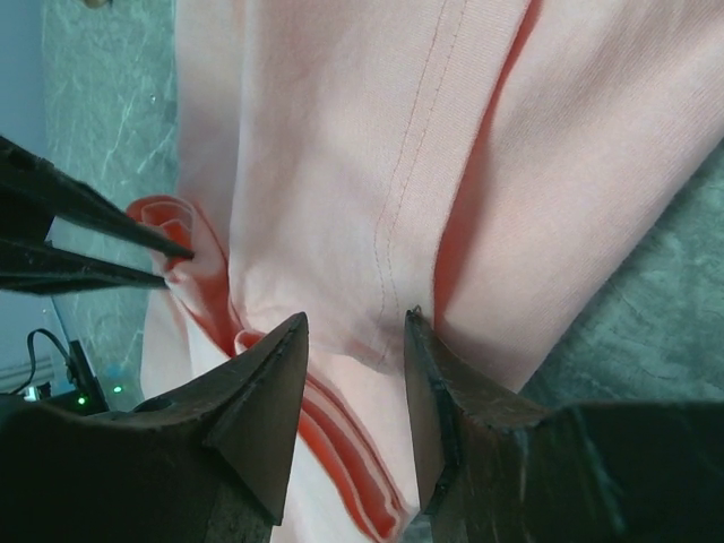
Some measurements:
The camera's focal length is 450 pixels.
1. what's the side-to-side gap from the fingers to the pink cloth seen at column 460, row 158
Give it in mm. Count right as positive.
29
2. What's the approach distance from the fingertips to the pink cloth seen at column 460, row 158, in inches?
0.7
